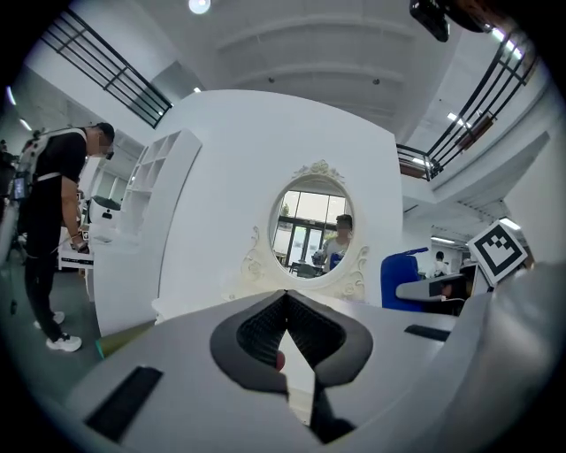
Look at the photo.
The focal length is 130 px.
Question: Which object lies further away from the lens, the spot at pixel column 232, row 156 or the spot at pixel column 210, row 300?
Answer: spot at pixel column 232, row 156

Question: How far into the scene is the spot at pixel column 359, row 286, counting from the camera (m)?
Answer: 0.563

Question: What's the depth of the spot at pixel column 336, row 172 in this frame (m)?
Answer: 0.686

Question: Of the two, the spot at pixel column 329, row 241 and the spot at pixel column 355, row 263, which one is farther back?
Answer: spot at pixel column 329, row 241

